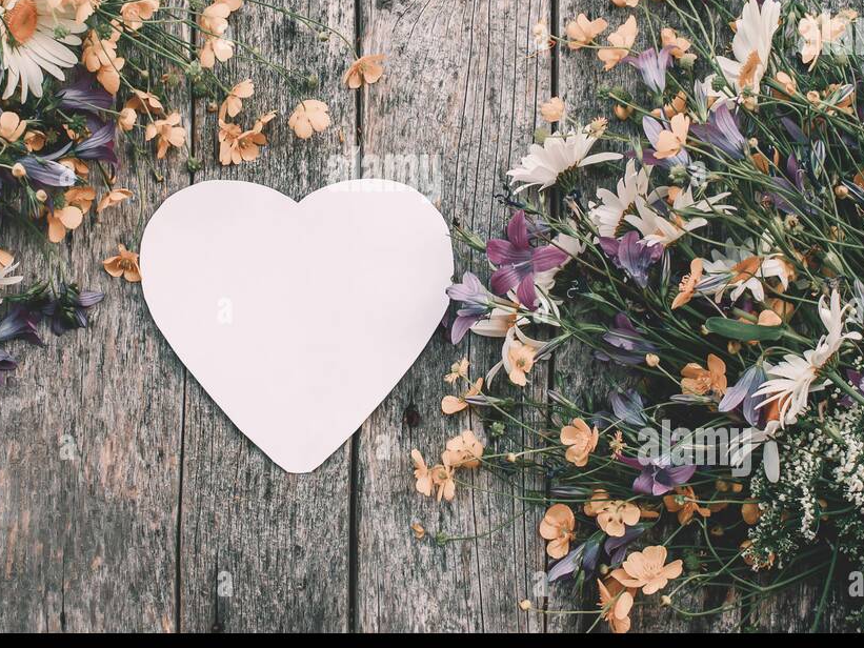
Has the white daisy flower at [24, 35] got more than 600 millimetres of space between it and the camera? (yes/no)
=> no
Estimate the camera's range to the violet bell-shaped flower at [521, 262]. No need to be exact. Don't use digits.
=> four hundred sixty-seven millimetres
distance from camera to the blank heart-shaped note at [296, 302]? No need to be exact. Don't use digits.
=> four hundred eighty-six millimetres
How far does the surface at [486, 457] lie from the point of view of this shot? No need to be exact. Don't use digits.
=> four hundred eighty-five millimetres
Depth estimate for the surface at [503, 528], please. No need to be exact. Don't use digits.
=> four hundred ninety-one millimetres
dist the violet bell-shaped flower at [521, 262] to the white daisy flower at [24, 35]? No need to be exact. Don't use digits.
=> two hundred millimetres
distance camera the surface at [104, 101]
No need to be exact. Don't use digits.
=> four hundred eighty-two millimetres
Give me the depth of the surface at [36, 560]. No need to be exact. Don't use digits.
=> four hundred ninety-three millimetres
